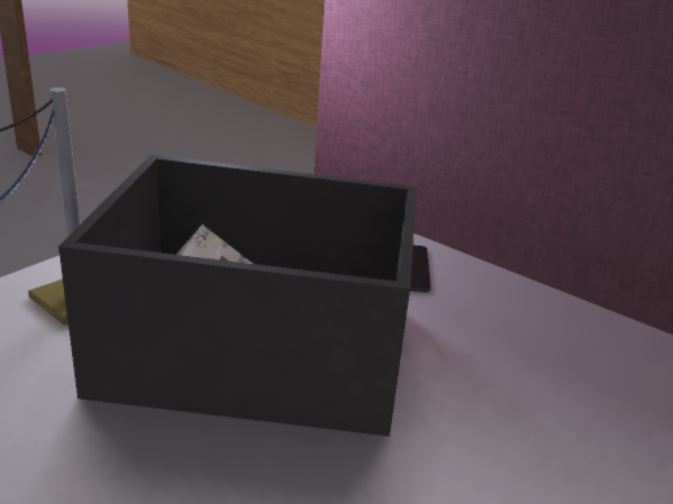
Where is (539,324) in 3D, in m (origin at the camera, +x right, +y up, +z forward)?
(0.333, -0.119, 1.176)

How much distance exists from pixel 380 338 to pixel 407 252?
0.115 meters

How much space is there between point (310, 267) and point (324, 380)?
0.962 feet

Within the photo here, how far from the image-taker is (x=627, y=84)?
125.5 centimetres

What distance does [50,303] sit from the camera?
1.111 metres

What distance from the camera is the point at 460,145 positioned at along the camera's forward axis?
1508 millimetres

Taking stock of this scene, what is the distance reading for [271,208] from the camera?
3.649 feet

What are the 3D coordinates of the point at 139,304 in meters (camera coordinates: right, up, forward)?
(-0.230, -0.062, 0.872)

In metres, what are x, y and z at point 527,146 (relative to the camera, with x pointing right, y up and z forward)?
(0.376, 0.208, 1.415)

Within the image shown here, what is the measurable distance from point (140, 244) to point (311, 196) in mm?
256

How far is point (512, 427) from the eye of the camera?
0.950 meters

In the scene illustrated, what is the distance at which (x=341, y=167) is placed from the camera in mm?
1730

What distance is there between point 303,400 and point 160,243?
39.6cm

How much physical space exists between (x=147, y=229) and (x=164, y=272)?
266mm

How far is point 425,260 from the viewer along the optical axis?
132.5cm

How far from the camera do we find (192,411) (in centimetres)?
94.0

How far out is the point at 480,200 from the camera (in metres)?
1.524

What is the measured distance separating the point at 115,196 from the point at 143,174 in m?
0.086
